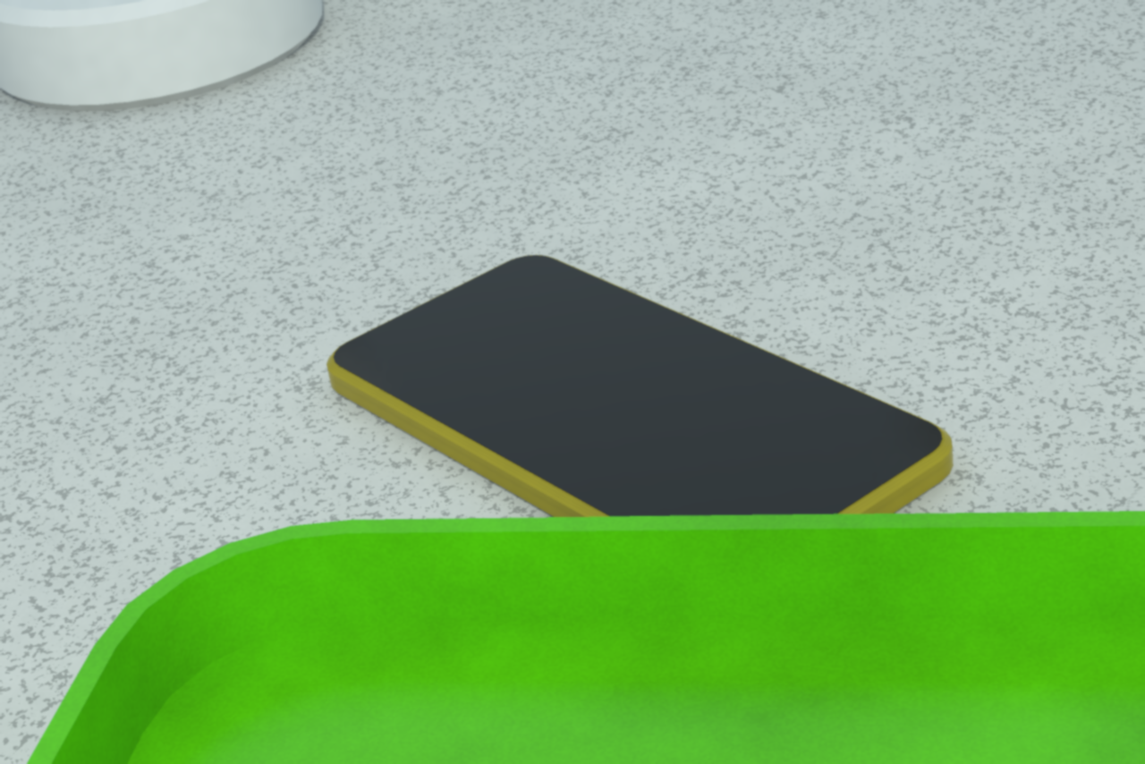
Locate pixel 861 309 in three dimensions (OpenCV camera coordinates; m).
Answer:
(0.070, -0.018, 0.501)

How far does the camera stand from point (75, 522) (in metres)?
0.47

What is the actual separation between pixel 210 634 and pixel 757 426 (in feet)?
0.41

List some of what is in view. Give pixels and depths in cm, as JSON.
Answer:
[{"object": "phone", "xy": [630, 405], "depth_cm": 46.1}]

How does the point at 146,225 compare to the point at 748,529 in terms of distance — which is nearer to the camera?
the point at 748,529

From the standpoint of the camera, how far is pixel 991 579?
1.262ft

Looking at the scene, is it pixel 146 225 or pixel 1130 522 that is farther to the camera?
pixel 146 225

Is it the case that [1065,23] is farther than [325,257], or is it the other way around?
[1065,23]

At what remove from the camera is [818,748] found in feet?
1.20

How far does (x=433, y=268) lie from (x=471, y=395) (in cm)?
8.4

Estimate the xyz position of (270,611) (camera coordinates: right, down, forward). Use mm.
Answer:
(-60, 46, 411)

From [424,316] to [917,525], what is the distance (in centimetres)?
16.8

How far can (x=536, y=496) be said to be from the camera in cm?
44.2

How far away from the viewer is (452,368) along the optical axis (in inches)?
19.13

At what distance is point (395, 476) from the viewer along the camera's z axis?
1.523 feet

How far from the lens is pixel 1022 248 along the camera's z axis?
0.52 metres

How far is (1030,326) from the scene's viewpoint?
19.04 inches

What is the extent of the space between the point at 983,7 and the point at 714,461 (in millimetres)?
274
